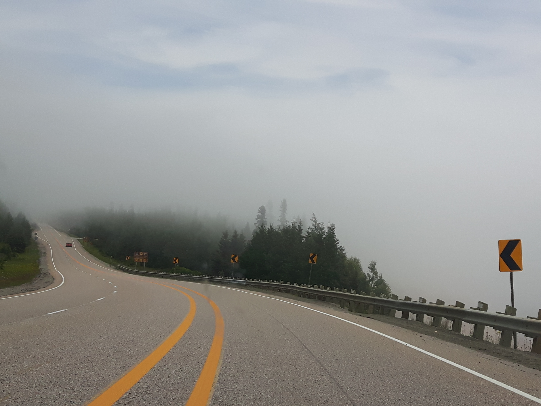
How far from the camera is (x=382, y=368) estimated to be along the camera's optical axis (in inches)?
265

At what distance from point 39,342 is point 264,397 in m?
4.67

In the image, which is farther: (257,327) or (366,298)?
(366,298)

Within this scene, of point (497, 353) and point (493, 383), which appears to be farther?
point (497, 353)

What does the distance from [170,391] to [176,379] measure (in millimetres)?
541

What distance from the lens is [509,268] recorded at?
12.5m

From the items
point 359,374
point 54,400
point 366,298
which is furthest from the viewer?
point 366,298

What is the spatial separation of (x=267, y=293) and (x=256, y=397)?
30033mm

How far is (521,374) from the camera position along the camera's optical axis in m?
7.18

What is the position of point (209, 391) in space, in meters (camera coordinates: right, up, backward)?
(-0.63, -1.96, -4.90)

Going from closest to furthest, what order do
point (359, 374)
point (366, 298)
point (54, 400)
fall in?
point (54, 400) → point (359, 374) → point (366, 298)

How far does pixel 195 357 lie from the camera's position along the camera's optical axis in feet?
22.5

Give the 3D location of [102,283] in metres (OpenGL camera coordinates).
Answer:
(-14.04, -6.75, -39.88)

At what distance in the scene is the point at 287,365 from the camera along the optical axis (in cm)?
654

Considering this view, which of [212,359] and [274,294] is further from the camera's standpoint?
[274,294]

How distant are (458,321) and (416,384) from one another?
8377 mm

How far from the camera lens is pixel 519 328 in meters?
10.2

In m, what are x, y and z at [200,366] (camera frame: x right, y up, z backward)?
(-0.91, -2.14, -6.20)

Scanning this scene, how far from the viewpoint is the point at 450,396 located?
529 cm

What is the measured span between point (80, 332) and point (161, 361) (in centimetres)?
341

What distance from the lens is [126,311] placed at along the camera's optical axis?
14369mm

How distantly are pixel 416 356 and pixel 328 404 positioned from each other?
154 inches

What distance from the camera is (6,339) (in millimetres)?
7960
